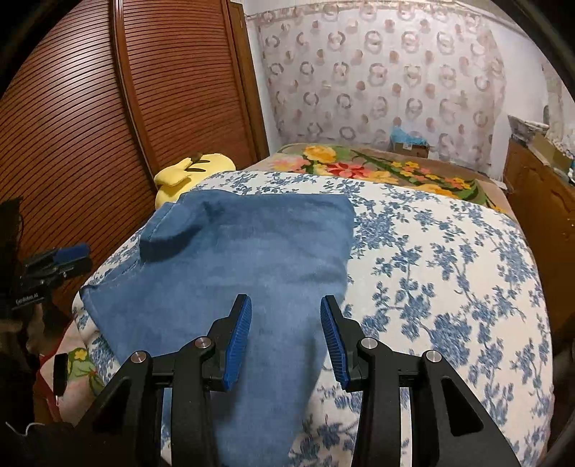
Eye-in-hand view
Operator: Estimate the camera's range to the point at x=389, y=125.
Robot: 1549 millimetres from the camera.
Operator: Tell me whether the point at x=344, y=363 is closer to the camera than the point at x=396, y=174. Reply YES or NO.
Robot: YES
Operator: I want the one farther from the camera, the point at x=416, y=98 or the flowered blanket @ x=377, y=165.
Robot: The point at x=416, y=98, by depth.
